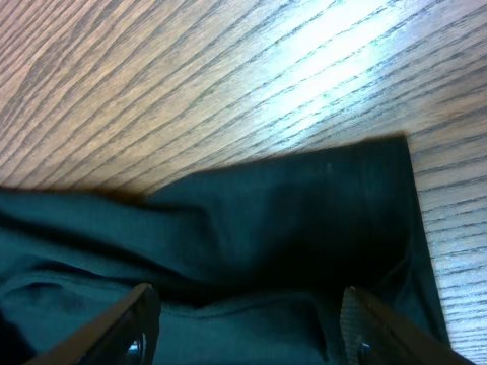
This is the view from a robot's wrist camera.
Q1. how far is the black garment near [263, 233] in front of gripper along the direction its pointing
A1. About 3.1 in.

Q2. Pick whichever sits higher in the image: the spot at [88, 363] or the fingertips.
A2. The fingertips.

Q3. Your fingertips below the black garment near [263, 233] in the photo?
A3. Yes.

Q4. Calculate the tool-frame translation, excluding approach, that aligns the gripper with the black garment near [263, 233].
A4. Right by 0.3 in / down by 1.1 in.

